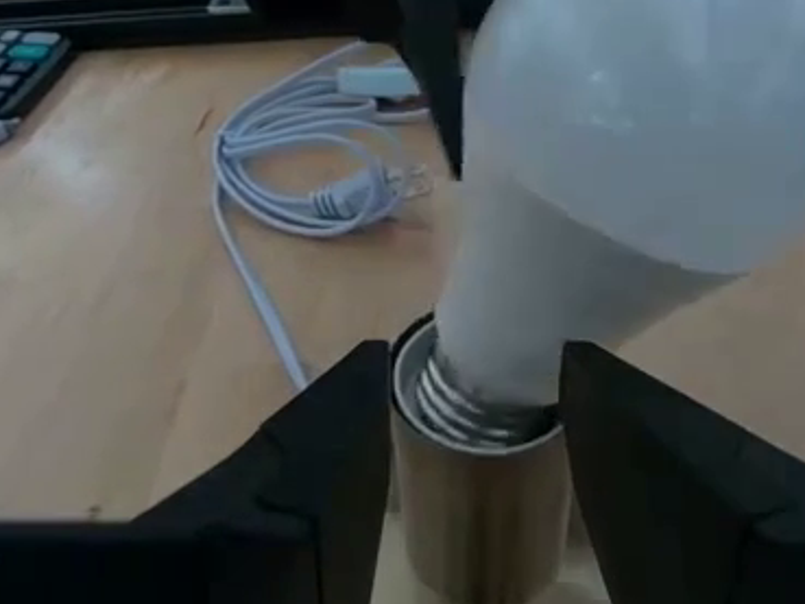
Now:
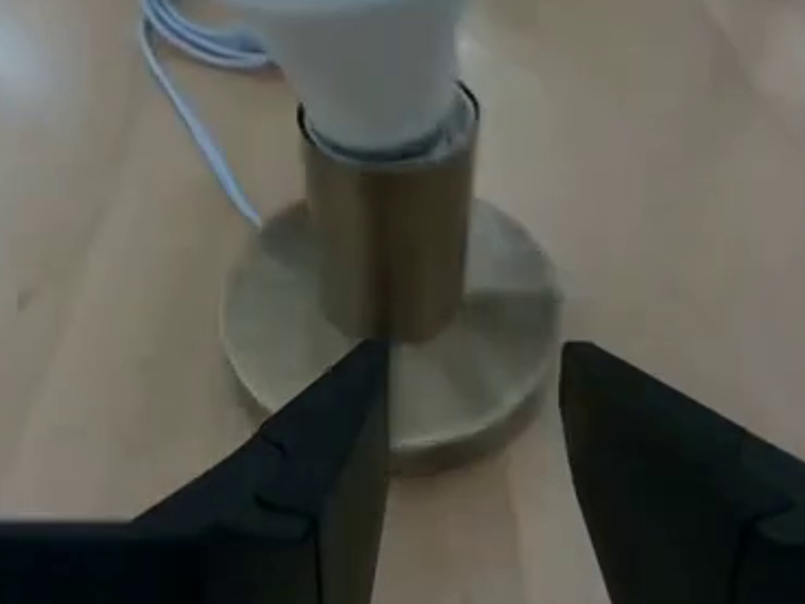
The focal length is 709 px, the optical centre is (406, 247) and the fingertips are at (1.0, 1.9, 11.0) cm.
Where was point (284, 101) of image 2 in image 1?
[356, 271]
